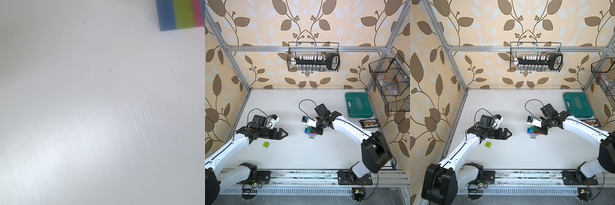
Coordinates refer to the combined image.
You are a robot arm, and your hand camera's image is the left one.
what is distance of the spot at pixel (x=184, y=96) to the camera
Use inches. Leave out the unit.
11.6
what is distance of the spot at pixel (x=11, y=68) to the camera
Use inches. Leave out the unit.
7.3
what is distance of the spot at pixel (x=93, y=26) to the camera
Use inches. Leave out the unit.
8.7
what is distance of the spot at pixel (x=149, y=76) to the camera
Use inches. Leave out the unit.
10.3
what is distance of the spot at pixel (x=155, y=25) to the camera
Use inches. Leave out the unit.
10.3
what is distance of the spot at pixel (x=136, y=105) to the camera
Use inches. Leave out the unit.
10.1
